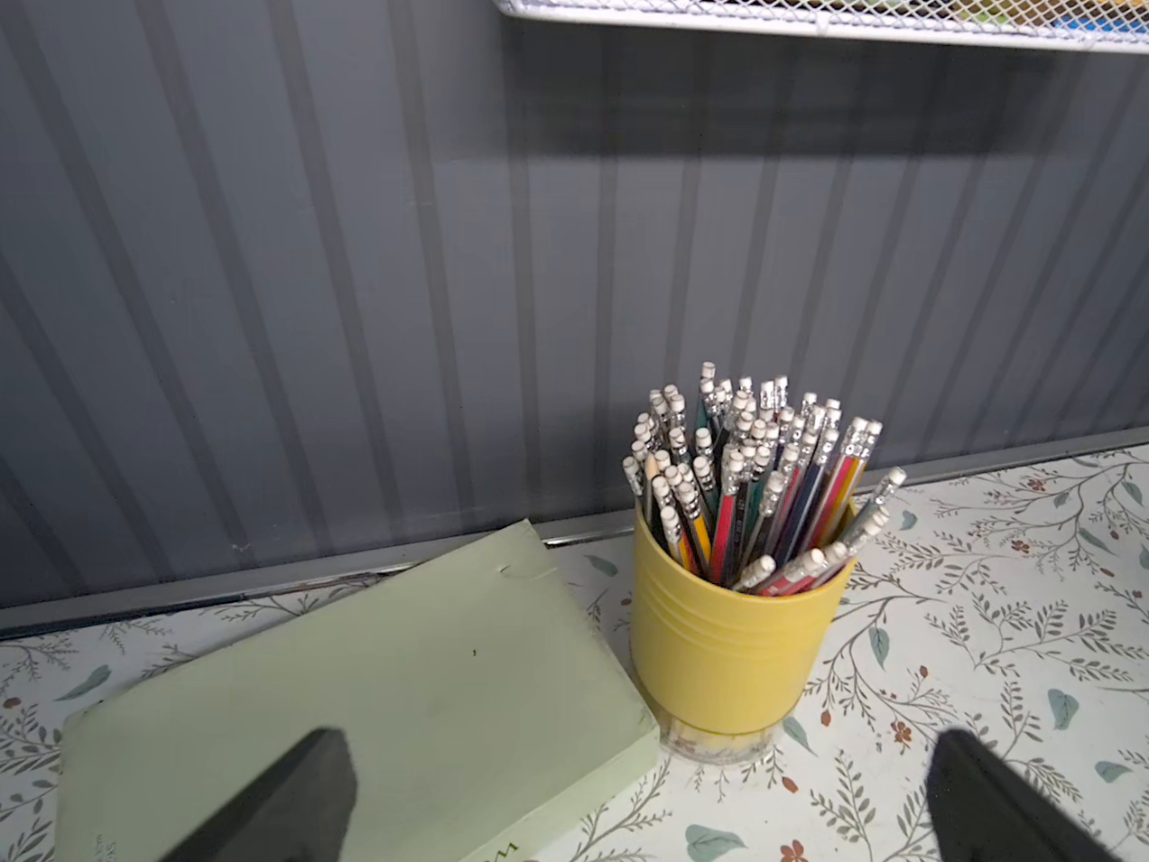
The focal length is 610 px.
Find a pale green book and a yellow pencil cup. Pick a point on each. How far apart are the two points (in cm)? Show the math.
Pale green book: pixel (466, 676), depth ≈ 35.7 cm
Yellow pencil cup: pixel (724, 650), depth ≈ 29.2 cm
Gap across the image ≈ 14.8 cm
Depth gap = 35.7 − 29.2 = 6.5 cm
Straight-line distance = √(gap across the image² + depth gap²) = √(14.8² + 6.5²) = 16.2 cm
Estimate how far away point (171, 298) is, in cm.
36.2
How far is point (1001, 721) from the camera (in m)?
0.397
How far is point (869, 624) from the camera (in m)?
0.451
